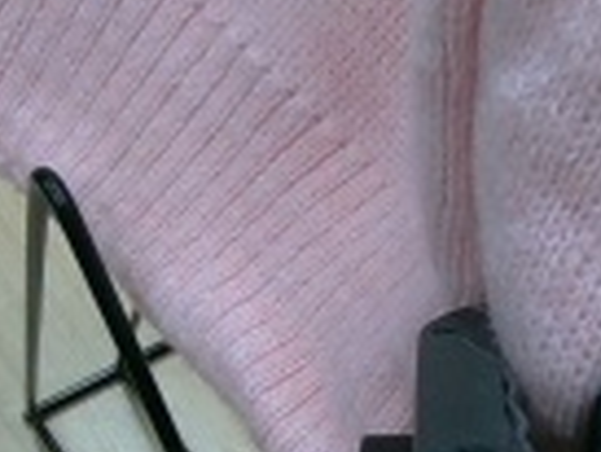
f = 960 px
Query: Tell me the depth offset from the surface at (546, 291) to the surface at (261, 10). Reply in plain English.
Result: Along the optical axis, the surface at (261, 10) lies beyond the surface at (546, 291) by 6.2cm.
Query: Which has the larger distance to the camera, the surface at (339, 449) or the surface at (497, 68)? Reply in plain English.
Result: For the surface at (339, 449) versus the surface at (497, 68), the deeper object is the surface at (339, 449).
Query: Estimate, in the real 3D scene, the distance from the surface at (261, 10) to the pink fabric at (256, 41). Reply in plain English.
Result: Between the surface at (261, 10) and the pink fabric at (256, 41), the distance is 0.5cm.
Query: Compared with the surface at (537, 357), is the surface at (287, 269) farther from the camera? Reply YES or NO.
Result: YES.
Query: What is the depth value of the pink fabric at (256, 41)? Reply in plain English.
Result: Along the camera's viewing axis, the pink fabric at (256, 41) is 15.3cm out.
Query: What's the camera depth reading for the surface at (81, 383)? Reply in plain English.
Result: Measured from the camera, the surface at (81, 383) is 33.2cm away.
